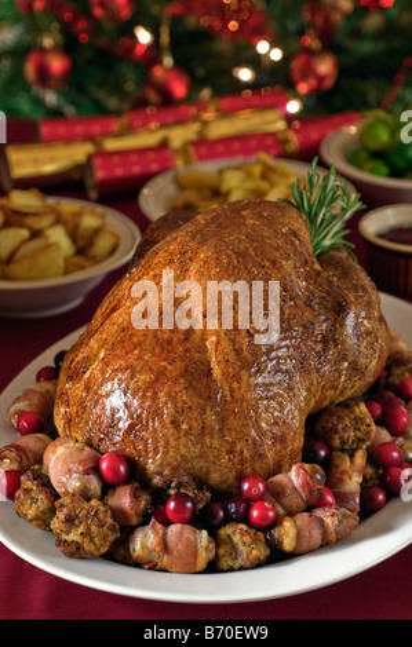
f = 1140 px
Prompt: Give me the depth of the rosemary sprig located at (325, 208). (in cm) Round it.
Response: Roughly 99cm from the viewpoint.

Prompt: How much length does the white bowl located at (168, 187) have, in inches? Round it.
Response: It's about 9in long.

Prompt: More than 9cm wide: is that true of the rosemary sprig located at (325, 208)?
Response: No

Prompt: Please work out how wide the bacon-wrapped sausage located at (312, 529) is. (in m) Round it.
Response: roughly 0.03m

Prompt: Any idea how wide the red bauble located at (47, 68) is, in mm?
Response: 62mm or so.

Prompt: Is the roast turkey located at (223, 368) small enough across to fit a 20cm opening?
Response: No

